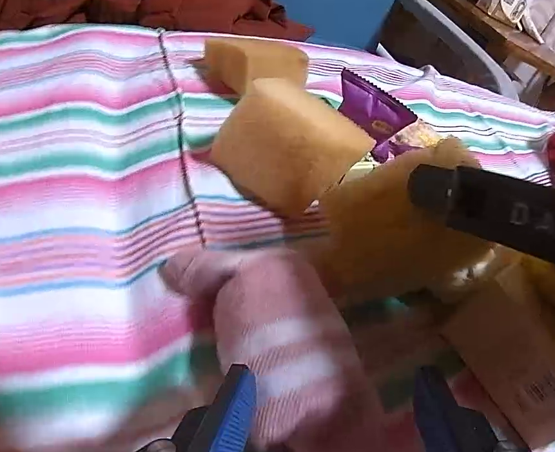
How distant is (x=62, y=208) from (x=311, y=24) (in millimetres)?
841

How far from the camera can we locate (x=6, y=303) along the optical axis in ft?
0.480

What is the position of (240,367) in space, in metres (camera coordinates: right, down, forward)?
(-0.012, 0.042, 0.113)

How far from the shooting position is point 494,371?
0.176 meters

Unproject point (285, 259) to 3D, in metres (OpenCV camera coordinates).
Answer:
(0.003, 0.014, 0.158)

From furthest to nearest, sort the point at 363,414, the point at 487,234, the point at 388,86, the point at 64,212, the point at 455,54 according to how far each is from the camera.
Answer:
the point at 455,54
the point at 388,86
the point at 64,212
the point at 363,414
the point at 487,234

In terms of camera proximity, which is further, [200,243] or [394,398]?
[200,243]

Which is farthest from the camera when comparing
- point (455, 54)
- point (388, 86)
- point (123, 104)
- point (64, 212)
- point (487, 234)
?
point (455, 54)

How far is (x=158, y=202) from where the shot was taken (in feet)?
0.684

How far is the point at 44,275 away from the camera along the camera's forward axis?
16.3 cm

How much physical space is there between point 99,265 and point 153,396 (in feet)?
0.227

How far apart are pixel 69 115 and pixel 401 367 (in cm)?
25.6

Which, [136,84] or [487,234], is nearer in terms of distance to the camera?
[487,234]

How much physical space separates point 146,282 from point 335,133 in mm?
118

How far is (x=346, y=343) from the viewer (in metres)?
0.141

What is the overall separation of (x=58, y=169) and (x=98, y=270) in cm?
7.3

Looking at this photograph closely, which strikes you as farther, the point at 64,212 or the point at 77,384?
the point at 64,212

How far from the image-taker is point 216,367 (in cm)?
15.8

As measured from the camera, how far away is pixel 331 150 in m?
0.195

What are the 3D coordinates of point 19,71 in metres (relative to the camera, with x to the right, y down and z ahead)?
(-0.210, -0.127, 0.251)

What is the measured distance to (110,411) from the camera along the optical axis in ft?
0.452

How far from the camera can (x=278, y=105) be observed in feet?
0.635

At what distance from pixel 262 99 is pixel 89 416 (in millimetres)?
164
